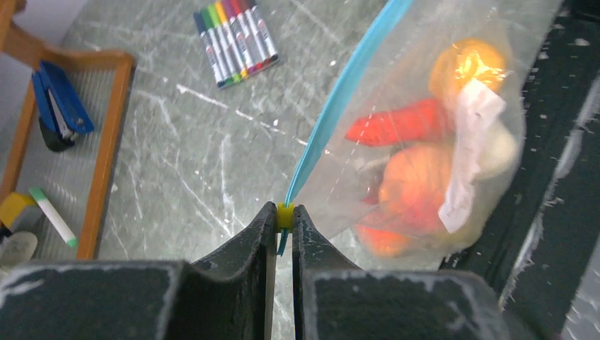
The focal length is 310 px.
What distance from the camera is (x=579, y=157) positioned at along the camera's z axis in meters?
0.32

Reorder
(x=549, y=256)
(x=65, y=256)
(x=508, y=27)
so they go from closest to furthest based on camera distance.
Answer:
1. (x=549, y=256)
2. (x=508, y=27)
3. (x=65, y=256)

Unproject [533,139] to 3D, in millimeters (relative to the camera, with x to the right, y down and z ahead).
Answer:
(262, -36, 338)

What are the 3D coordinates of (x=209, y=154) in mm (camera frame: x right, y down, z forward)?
(-125, -25, 423)

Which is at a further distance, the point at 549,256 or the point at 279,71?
the point at 279,71

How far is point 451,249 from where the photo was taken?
12.68 inches

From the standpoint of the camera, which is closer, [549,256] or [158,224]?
[549,256]

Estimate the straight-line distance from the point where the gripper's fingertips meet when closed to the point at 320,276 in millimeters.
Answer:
116

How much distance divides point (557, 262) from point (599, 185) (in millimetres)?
92

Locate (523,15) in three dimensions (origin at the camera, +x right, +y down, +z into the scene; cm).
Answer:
(27.7, -19.2, 37.2)

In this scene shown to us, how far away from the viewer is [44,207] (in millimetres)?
427

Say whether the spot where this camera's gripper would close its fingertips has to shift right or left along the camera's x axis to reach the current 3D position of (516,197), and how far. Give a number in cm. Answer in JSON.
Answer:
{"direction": "right", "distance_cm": 24.2}

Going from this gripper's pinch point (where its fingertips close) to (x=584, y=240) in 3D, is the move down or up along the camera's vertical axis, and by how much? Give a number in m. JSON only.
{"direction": "down", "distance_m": 0.051}

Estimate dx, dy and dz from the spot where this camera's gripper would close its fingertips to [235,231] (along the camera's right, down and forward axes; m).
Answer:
(-0.075, 0.058, 0.241)

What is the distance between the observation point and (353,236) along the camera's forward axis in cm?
35.7

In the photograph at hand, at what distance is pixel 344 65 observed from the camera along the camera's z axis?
0.41 metres

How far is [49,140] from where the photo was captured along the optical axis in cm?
43.2

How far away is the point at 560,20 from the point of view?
36.1 centimetres

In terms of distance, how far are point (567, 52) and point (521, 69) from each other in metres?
0.05

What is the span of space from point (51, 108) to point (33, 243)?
0.20 meters

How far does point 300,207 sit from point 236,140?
299 millimetres

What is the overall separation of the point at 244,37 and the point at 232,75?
2.36 inches

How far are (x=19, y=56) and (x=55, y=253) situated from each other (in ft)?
1.02

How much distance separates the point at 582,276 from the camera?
29.8 cm

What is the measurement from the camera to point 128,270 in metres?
0.03

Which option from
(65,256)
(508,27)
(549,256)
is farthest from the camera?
(65,256)

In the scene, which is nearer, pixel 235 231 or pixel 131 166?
pixel 235 231
